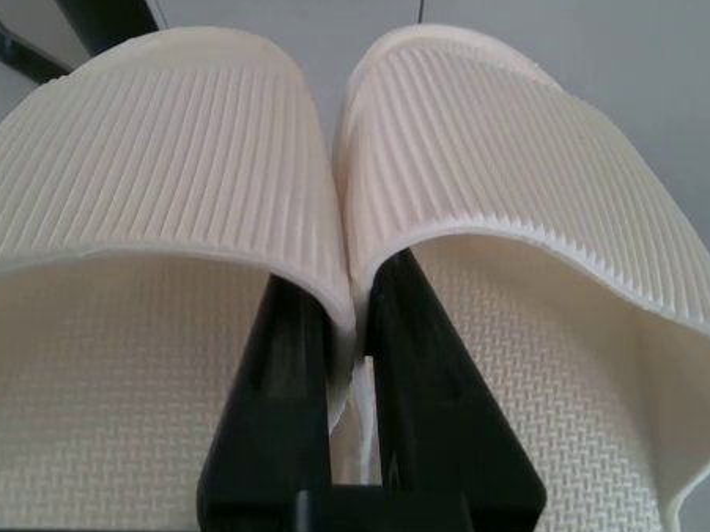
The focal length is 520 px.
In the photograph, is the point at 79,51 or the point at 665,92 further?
the point at 79,51

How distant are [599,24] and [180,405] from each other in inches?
11.61

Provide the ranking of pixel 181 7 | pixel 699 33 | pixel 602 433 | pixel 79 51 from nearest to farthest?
pixel 602 433, pixel 699 33, pixel 181 7, pixel 79 51

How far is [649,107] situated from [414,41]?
0.705 ft

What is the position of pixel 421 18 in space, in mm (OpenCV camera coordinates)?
(44, -167, 349)

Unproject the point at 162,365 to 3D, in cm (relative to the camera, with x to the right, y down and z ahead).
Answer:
(-4.9, 2.6, 12.8)

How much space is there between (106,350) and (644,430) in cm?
13.9

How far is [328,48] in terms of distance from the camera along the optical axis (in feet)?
1.356

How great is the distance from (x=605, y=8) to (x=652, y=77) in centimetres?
5.0

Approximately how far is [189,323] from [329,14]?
322 mm

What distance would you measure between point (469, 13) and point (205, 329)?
0.922ft

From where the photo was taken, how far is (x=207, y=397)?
0.125m

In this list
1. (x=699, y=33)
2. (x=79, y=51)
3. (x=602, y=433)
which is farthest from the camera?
(x=79, y=51)

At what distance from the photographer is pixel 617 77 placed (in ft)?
1.024

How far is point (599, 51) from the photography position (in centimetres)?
30.4

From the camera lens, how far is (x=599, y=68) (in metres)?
0.313

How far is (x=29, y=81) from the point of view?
3.331ft

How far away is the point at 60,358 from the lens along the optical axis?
0.409 ft

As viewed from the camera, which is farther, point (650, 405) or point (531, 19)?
point (531, 19)

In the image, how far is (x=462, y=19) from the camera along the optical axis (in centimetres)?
33.4

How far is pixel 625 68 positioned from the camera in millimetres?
306

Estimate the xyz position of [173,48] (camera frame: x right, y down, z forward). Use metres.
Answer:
(-0.060, -0.072, 0.165)

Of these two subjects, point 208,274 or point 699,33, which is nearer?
point 208,274
